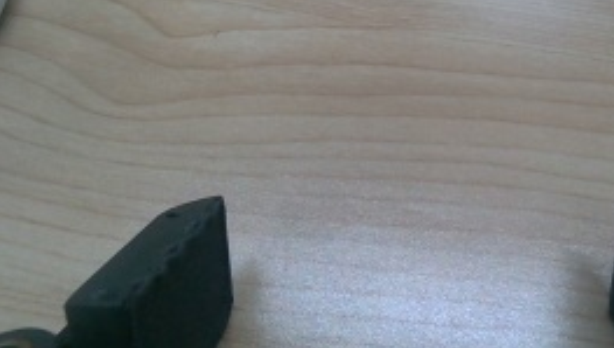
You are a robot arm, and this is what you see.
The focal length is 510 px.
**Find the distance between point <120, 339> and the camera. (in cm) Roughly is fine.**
~6 cm

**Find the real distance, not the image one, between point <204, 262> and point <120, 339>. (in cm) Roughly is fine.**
~2 cm

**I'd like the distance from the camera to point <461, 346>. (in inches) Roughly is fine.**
~4 in

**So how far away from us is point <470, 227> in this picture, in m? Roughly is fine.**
~0.11 m

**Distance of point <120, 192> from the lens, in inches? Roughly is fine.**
~5 in

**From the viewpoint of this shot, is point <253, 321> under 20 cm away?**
yes

